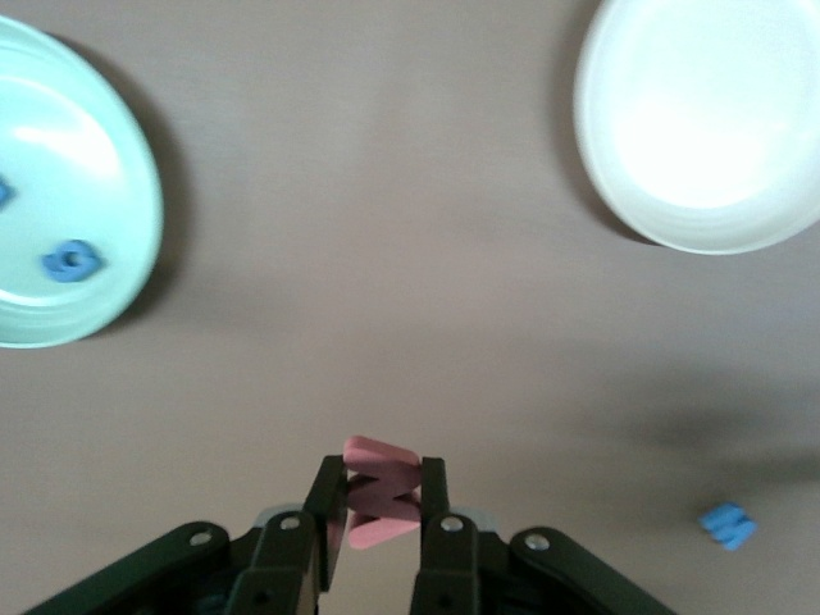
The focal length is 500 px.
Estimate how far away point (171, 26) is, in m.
0.301
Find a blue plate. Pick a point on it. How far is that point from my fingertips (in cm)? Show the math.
Where the fingertips would meet: at (382, 500), depth ≈ 16.4 cm
Blue plate: at (78, 169), depth ≈ 31.7 cm
Forward = object depth - fingertip depth = 31.7 - 16.4 = 15.3 cm
Right of the fingertips ≈ -20.5 cm
Down from the fingertips ≈ -15.4 cm
Total distance = √(forward² + right² + down²) = √(15.3² + (-20.5)² + (-15.4)²) = 29.9 cm
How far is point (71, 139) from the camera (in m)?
0.312
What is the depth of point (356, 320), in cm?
35.6
